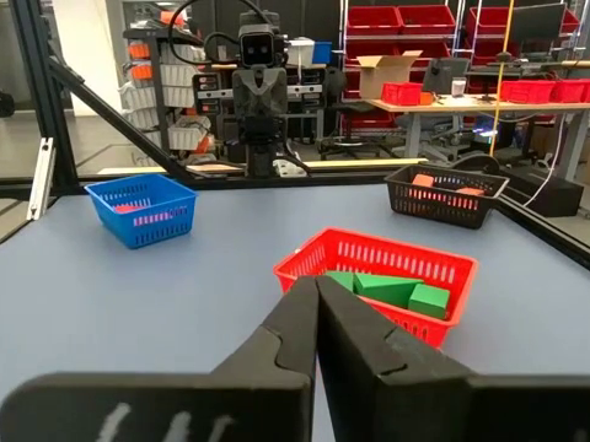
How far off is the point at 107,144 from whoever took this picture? I'd say 3.51 m.
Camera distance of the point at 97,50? Maybe 4.05 m.
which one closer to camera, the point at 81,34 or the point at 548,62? That would be the point at 548,62.
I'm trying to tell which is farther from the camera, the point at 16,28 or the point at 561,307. The more distant is the point at 16,28.
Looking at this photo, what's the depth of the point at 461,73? It's roughly 3.16 m from the lens.
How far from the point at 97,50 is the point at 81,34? roughly 0.21 m
